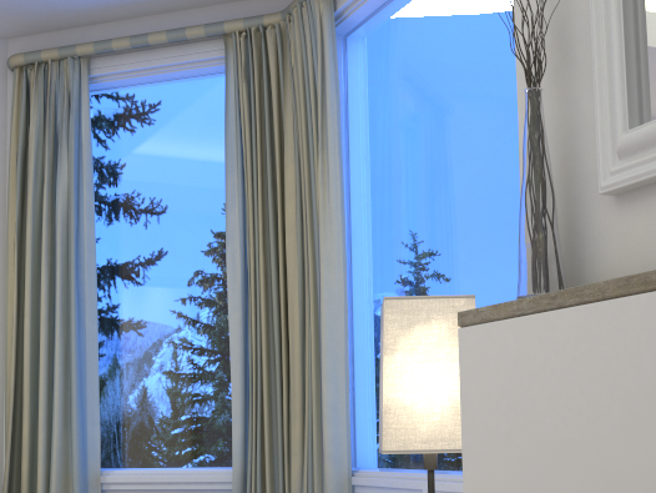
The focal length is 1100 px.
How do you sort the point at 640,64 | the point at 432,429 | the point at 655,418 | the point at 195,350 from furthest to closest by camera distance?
the point at 195,350 > the point at 432,429 > the point at 640,64 > the point at 655,418

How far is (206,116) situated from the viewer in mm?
4124

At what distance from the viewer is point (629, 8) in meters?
1.68

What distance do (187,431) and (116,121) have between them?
1.22 m

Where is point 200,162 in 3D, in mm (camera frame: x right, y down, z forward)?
(-473, -307, 4106)

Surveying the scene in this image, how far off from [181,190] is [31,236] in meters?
0.58

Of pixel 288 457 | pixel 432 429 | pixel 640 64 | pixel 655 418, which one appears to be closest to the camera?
pixel 655 418

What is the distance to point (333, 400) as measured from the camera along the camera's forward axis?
11.3ft

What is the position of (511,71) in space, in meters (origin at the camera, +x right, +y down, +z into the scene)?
(0.47, -0.44, 2.84)

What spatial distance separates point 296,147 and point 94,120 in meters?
0.95

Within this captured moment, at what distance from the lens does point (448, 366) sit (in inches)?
87.5

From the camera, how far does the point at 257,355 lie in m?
3.78

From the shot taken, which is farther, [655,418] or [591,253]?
[591,253]

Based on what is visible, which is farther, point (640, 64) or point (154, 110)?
point (154, 110)

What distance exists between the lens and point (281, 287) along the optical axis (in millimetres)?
3791

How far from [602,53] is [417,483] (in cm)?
161

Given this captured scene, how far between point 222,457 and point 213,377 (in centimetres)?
29

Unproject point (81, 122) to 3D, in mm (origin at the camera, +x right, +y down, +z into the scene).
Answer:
(-920, -459, 4152)

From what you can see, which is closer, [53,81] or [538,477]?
[538,477]

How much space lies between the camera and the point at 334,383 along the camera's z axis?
344 centimetres

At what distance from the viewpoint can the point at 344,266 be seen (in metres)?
3.49

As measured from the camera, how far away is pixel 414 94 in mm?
3314

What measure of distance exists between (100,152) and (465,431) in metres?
2.71
